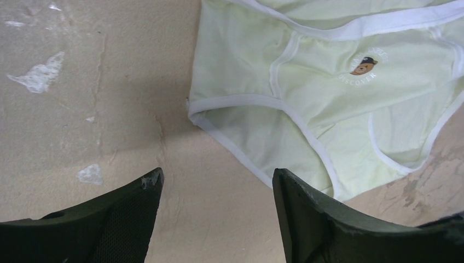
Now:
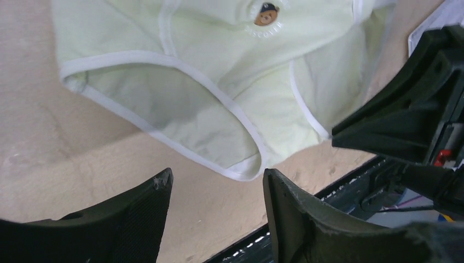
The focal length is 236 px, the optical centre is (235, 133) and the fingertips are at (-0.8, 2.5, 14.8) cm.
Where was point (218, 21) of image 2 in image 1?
[320, 71]
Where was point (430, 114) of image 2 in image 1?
out of view
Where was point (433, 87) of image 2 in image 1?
out of view
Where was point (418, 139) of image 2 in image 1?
out of view
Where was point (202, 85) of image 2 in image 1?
[295, 123]
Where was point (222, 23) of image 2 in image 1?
[323, 72]
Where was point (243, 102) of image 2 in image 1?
[325, 140]
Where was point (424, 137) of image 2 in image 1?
out of view
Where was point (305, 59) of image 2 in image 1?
[389, 106]
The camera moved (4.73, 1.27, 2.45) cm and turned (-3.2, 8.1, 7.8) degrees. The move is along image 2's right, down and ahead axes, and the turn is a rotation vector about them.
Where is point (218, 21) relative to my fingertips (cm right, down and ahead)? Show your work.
Match in image 1: (320, 71)
Lens distortion: small
Without the rotation = (320, 71) rotated by (3.2, -8.1, -7.8) degrees = (275, 51)
Disparity in x = 275 - 218 = 57 px
Pixels from centre = 275 - 235 = 40 px
Depth = (focal length · move right - pixels from centre · move ahead) / disparity = (236 · 4.73 - 40 · 2.45) / 57 = (1116.28 - 98) / 57 = 1018.28 / 57 = 17.9 cm
Right of the camera = (x - centre x) · depth / focal length = (218 - 235) · 17.9 / 236 = -1.3 cm
Down from the camera = (y - centre y) · depth / focal length = (21 - 133) · 17.9 / 236 = -8.5 cm
From the fingertips = (right, down, depth) - fingertips = (-1.3, -8.5, 17.9) - (-0.8, 2.5, 14.8) = (-0.5, -11.0, 3.1) cm
Between the fingers? no
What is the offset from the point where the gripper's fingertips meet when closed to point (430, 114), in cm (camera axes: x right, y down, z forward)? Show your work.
Match in image 1: out of view, so can't triangulate
Depth by eye ≈ 18.3 cm
Right of the camera ≈ 15.3 cm
Down from the camera ≈ -1.5 cm
From the fingertips = (right, down, depth) - fingertips = (15.3, -1.5, 18.3) - (-0.8, 2.5, 14.8) = (16.1, -4.0, 3.5) cm
Between the fingers? no
